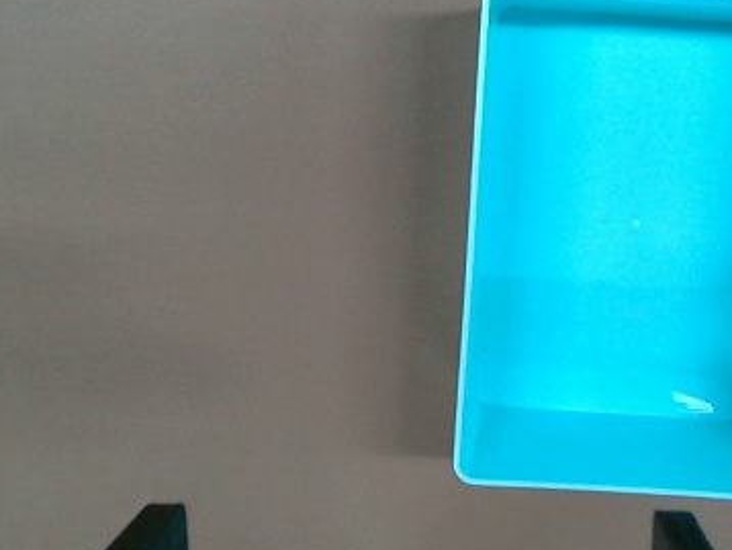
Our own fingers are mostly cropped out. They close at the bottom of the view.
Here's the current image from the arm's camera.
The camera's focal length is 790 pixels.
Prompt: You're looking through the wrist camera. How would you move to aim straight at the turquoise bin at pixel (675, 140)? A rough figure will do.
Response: 15 cm right, 8 cm up

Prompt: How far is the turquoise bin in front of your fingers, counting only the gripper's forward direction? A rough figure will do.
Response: 41 cm

